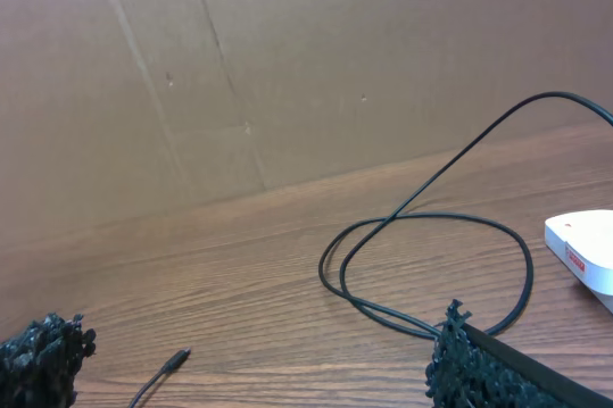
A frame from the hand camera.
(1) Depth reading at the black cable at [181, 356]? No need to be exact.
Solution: 14 in
